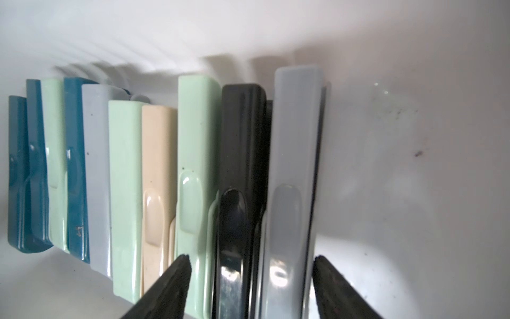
left-right and up-down from the tool axis to the black plier at (240, 138) - 5 mm to the left; 58 mm up
the black plier at (240, 138) approach depth from fingertips - 18 mm
